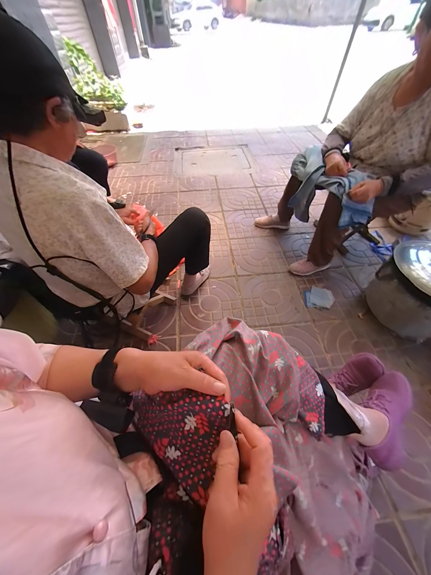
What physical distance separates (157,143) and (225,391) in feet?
8.712

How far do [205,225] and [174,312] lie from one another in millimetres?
457

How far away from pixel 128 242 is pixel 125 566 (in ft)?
1.758

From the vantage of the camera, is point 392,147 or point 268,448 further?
point 392,147

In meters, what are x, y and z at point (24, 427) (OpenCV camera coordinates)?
(-0.157, 0.115, 0.169)

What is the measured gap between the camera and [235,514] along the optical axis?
19.3 cm

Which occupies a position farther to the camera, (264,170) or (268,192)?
(264,170)

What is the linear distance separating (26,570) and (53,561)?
0.016 meters

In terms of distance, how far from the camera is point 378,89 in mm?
835

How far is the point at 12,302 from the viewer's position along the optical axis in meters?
0.835

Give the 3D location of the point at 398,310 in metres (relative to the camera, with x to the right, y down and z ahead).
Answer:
(0.715, 0.092, 0.804)

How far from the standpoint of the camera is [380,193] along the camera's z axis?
0.805 m

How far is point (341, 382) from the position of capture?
679 mm

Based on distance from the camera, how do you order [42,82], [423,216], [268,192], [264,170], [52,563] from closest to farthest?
[52,563] → [42,82] → [423,216] → [268,192] → [264,170]

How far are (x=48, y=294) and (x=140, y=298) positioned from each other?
474 millimetres

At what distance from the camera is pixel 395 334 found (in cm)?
89.3

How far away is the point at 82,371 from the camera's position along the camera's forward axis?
291 millimetres

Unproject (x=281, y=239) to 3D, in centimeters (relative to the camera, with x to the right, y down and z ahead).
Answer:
(42.3, -31.0, 132.3)

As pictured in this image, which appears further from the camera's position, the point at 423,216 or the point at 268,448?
the point at 423,216

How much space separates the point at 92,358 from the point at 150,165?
7.233 feet

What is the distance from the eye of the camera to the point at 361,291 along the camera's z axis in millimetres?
1087

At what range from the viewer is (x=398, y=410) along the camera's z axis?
541mm

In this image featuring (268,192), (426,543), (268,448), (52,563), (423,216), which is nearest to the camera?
(52,563)
